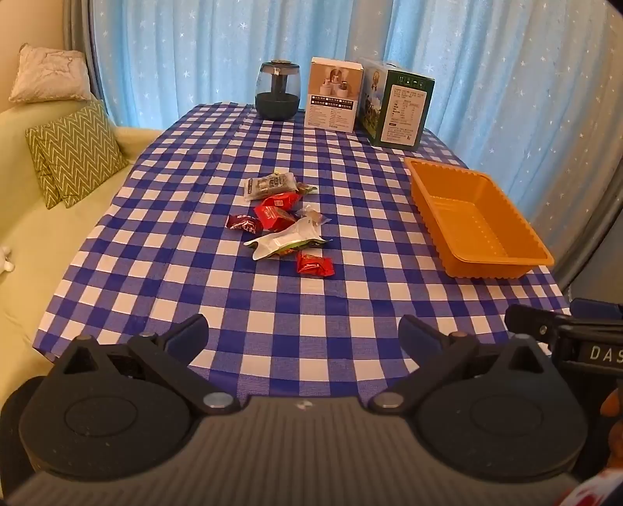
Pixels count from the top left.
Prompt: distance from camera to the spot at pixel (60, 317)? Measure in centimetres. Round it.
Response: 26 cm

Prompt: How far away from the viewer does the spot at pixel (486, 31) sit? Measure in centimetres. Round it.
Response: 65 cm

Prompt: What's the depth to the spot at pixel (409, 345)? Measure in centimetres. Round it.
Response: 12 cm

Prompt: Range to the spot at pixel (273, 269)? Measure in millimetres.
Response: 369 mm

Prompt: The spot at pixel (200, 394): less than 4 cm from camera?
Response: no

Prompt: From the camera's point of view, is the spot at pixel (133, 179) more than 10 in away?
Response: yes

